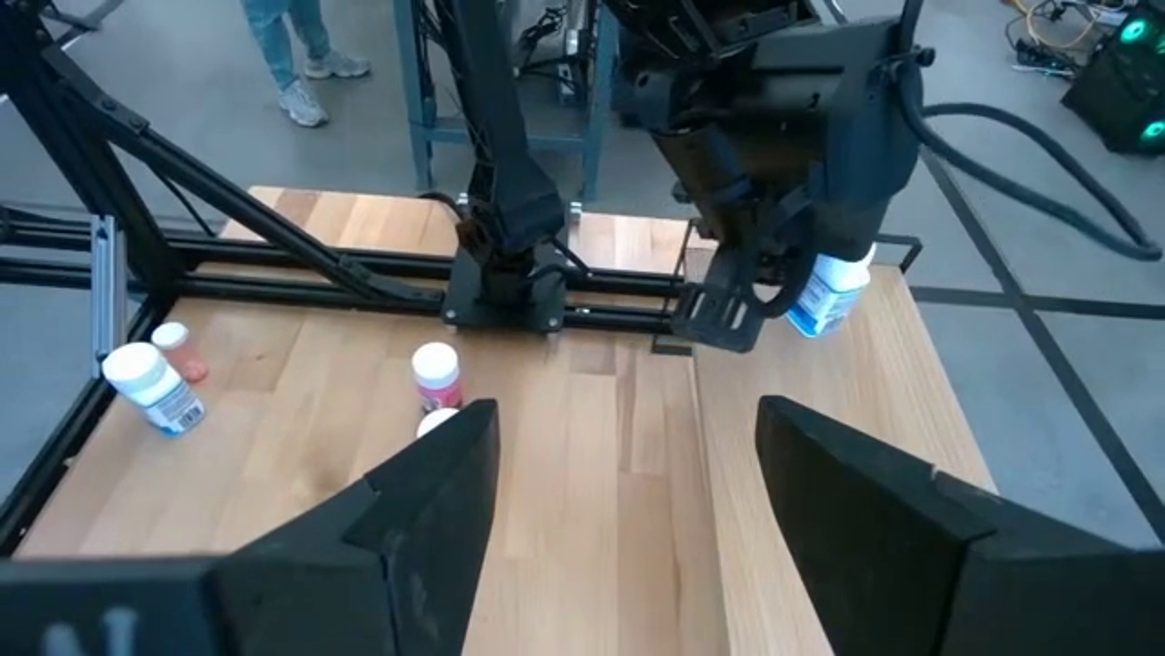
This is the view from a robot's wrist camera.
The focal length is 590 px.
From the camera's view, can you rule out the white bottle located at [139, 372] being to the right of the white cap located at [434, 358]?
yes

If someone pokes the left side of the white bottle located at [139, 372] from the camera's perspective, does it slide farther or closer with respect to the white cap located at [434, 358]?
closer

